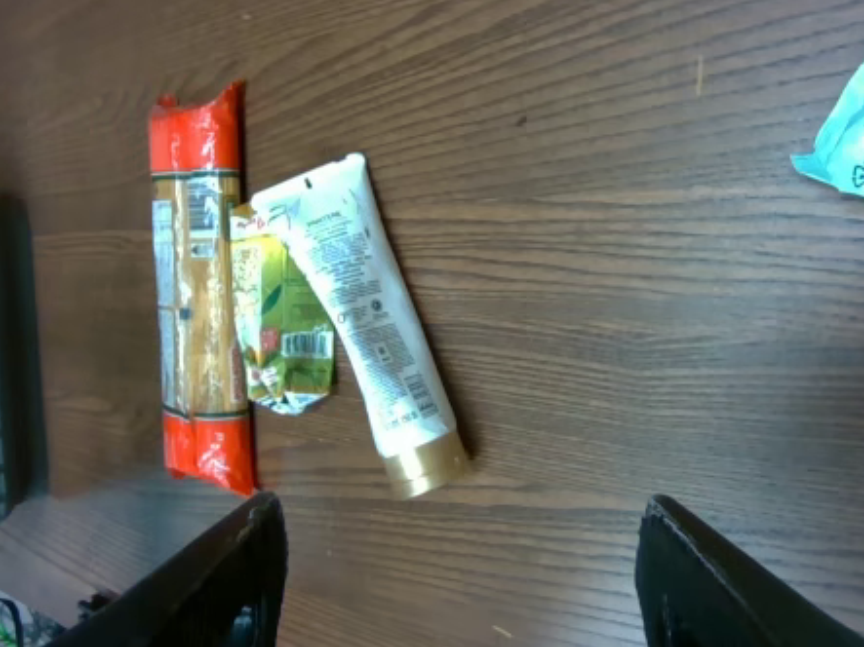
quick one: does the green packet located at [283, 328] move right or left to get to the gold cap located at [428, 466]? right
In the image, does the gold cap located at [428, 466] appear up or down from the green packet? down
